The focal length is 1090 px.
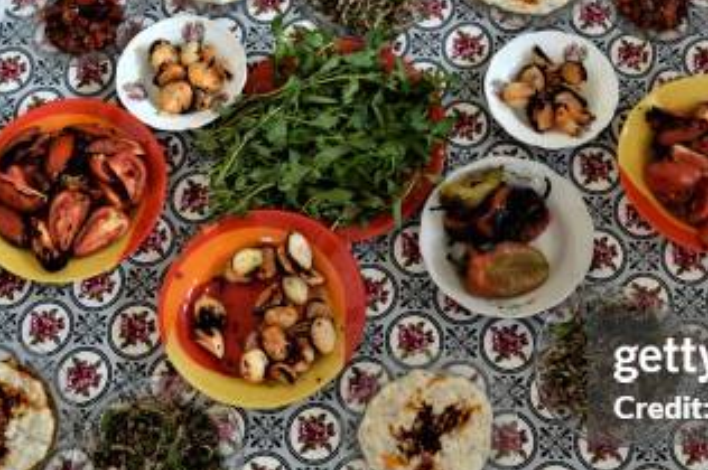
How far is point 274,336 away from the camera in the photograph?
163cm

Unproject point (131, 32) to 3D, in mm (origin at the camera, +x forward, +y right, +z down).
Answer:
(2000, -395, -362)

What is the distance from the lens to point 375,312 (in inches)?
69.6

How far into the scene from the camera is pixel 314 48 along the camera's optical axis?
1804mm

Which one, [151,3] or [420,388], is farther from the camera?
[151,3]

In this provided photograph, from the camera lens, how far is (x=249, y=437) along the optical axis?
170cm

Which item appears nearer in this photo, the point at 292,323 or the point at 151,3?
the point at 292,323

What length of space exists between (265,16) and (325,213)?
0.44 metres

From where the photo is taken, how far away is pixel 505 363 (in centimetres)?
172

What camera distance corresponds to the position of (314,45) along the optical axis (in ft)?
5.91

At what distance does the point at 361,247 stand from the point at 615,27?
619 mm

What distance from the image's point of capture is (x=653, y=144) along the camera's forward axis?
175 centimetres

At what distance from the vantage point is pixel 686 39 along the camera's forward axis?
1.92 m

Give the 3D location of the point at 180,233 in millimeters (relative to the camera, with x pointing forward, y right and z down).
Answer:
(1844, -284, -2)

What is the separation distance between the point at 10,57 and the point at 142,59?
0.26 m

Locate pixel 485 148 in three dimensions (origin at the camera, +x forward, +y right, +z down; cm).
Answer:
(186, 22, -15)

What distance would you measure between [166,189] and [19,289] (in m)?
0.28

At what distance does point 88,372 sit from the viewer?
69.2 inches

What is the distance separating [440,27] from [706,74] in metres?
0.48

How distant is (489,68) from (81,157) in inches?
26.8

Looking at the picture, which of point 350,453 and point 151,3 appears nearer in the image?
point 350,453
